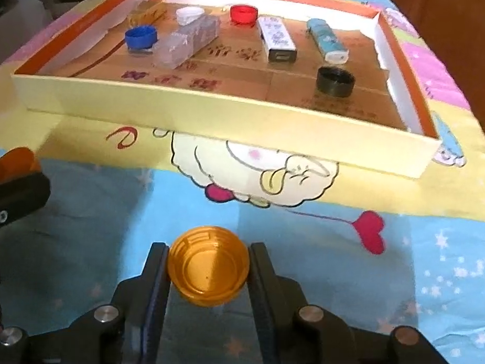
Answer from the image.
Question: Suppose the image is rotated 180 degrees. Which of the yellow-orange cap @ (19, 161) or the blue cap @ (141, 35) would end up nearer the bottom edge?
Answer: the blue cap

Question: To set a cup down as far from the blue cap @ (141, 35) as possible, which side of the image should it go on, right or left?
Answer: right

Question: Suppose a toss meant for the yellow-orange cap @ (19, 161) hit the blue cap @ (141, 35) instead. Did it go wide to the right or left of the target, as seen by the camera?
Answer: right

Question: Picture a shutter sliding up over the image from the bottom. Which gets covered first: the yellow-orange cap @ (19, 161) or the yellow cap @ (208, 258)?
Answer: the yellow cap

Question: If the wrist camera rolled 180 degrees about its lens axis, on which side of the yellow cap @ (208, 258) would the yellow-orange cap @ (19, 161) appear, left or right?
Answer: right

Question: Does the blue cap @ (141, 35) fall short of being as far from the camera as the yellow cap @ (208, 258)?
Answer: no

